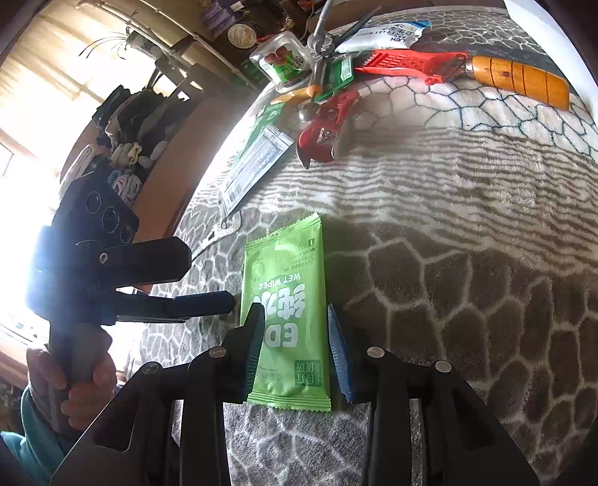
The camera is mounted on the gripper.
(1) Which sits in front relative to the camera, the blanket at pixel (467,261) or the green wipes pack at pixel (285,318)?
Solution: The closer one is the blanket.
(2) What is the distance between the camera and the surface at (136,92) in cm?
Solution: The camera is 71.0 cm from the surface at (136,92).
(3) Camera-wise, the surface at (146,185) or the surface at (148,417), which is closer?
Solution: The nearer one is the surface at (148,417).
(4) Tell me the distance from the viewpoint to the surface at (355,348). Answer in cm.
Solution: Its depth is about 8.0 cm.
